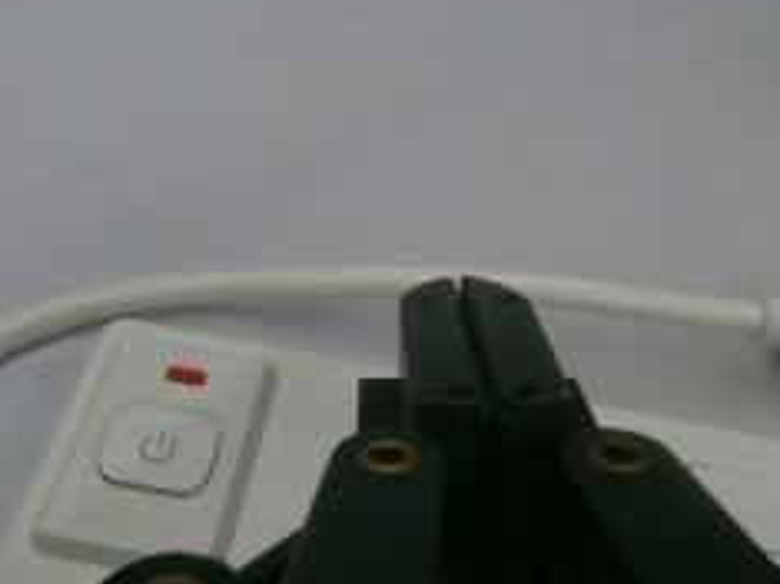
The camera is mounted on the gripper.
If this photo were printed as a transparency, would the white plastic power strip appear on the left or right when viewed face-down?
Answer: Right
If you were moving the white plastic power strip instead, would you move it right or left, as the camera sees it, to put it dead centre?
Answer: Right
